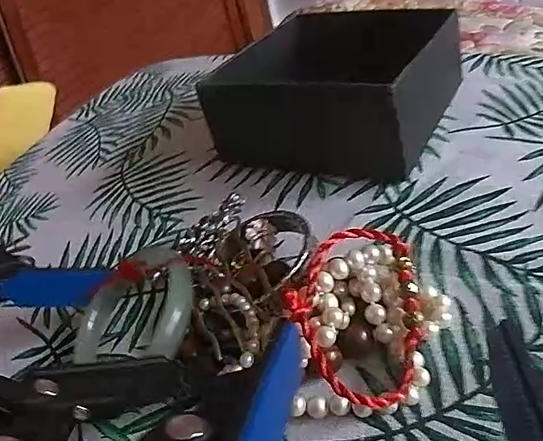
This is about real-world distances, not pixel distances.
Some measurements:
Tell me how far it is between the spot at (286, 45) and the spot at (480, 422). Approximately 0.290 m.
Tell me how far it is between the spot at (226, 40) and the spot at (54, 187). Approximately 1.158 m.
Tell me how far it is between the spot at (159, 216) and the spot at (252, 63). Approximately 0.119 m.
